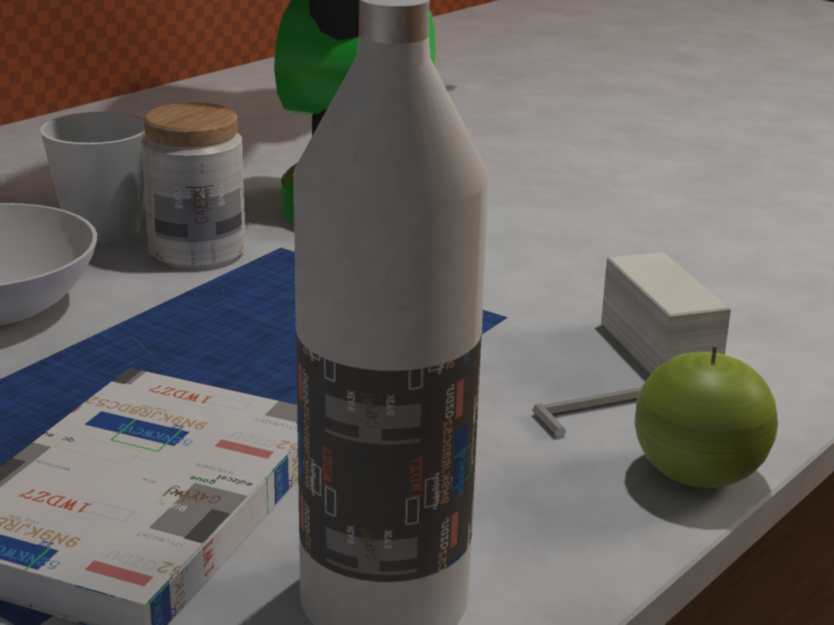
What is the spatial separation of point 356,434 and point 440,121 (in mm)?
148

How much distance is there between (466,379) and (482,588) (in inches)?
5.70

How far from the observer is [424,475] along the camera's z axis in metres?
0.634

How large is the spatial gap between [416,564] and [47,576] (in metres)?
0.186

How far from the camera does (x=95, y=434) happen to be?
0.805 meters

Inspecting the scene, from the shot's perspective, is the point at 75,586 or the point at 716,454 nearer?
the point at 75,586

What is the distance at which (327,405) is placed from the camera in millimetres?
625

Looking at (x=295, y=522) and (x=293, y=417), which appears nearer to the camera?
(x=295, y=522)

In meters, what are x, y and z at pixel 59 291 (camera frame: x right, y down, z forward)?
(-0.255, -0.015, 0.972)

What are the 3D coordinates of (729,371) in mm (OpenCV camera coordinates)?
(180, 34, 786)

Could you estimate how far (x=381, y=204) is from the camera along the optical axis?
0.574m

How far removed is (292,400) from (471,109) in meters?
0.683

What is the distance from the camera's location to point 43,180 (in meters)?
1.265

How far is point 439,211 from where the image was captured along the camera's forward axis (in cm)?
58.0

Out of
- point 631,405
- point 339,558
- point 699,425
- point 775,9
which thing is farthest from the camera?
point 775,9

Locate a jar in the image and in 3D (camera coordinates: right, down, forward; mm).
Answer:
(194, 185), at (-172, -98, 1052)

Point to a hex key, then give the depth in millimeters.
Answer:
(579,405), 890 millimeters

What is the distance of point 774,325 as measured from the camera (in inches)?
40.10

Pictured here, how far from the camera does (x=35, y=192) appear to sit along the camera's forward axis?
123.7 cm
